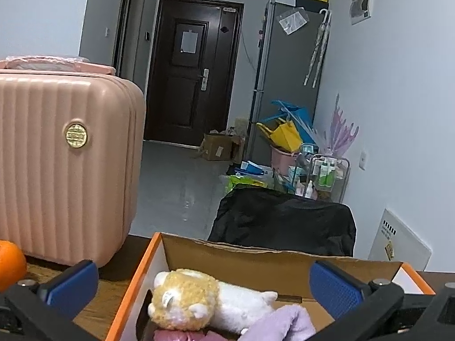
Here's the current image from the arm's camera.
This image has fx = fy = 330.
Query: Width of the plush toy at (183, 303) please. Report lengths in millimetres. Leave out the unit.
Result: 54
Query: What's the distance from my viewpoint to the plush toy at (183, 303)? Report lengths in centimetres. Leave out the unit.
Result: 25.6
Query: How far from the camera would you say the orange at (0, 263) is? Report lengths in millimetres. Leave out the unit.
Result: 299
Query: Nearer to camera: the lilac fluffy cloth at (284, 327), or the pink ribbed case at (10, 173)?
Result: lilac fluffy cloth
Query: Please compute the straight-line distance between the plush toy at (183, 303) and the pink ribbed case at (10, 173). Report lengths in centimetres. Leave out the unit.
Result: 24.7
